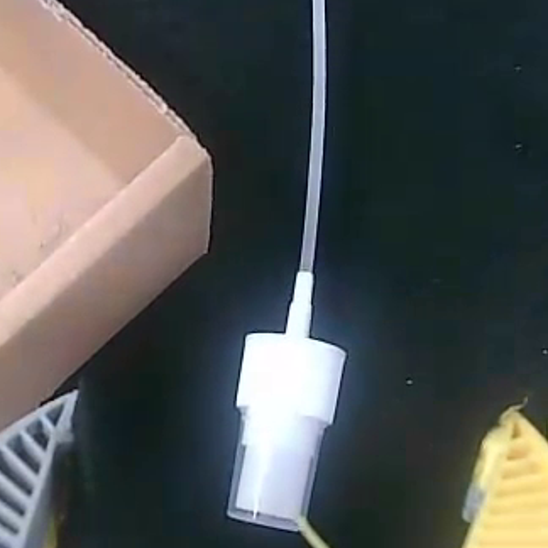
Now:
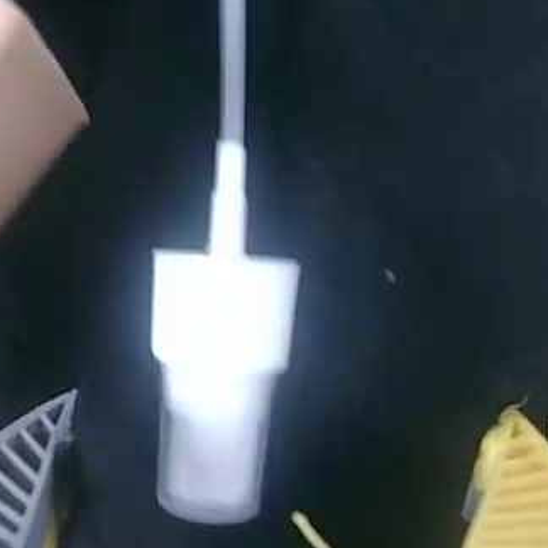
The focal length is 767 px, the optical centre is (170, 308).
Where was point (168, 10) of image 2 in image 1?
[274, 193]
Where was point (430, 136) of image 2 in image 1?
[452, 293]
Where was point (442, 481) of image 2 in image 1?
[455, 547]
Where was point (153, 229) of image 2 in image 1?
[247, 332]
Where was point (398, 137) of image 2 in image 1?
[429, 291]
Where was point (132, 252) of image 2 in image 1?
[230, 347]
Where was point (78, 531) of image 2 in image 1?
out of view
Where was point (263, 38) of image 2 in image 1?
[337, 217]
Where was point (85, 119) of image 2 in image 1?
[208, 253]
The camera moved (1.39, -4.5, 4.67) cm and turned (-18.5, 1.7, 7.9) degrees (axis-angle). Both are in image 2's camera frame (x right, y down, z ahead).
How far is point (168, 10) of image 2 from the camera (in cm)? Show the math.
In image 1: (274, 193)
Lens distortion: small
Corrected for the turn = (274, 193) rotated by (18.5, -1.7, -7.9) degrees = (224, -95)
Shift in y = -95 − 10 = -105 px
Pixels from centre = -95 − 308 = -403 px
Depth = (focal length × move down − pixels from centre × move ahead) / shift = (767 × (-4.5) − (-403) × 4.67) / (-105) = (-3451.5 − (-1882.01)) / (-105) = -1569.49 / (-105) = 14.9 cm
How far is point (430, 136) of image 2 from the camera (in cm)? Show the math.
In image 1: (452, 293)
Lens distortion: small
Corrected for the turn = (452, 293) rotated by (18.5, -1.7, -7.9) degrees = (422, -4)
Shift in y = -4 − 136 = -140 px
Pixels from centre = -4 − 308 = -312 px
Depth = (focal length × move down − pixels from centre × move ahead) / shift = (767 × (-4.5) − (-312) × 4.67) / (-140) = (-3451.5 − (-1457.04)) / (-140) = -1994.46 / (-140) = 14.2 cm
